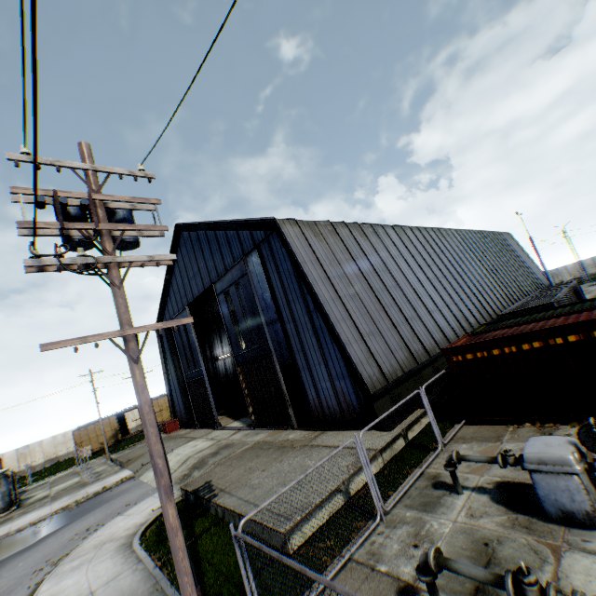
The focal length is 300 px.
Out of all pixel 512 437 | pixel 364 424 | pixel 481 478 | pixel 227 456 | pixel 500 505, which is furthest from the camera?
pixel 227 456

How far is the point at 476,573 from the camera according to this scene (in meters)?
4.08

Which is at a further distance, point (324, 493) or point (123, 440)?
point (123, 440)

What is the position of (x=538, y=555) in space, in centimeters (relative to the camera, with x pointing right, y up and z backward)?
(433, -463, -536)

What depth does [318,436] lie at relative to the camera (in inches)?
560

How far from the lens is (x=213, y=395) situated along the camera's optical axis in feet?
115

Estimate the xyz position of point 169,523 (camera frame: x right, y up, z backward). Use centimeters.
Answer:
(-208, -364, -480)

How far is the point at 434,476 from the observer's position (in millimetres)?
8812

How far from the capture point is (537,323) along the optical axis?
1115 centimetres

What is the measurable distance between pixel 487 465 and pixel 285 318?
10622mm

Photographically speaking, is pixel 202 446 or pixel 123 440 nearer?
pixel 202 446

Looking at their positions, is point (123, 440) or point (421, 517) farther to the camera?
point (123, 440)

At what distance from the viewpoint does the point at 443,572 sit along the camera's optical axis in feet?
18.5

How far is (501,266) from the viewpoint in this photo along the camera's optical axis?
34094 millimetres

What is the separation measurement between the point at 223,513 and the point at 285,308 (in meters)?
9.30

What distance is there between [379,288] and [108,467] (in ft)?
90.8

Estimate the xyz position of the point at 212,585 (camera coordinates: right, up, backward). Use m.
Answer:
(-2.14, -7.20, -7.47)

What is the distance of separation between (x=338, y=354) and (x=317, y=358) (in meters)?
1.50

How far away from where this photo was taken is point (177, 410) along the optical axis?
3156 centimetres

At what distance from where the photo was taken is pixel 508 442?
9297 mm

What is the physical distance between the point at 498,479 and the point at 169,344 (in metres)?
28.8

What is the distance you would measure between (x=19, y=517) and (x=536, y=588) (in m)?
28.2

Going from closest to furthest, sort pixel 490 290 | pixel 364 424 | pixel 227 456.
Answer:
pixel 364 424 < pixel 227 456 < pixel 490 290
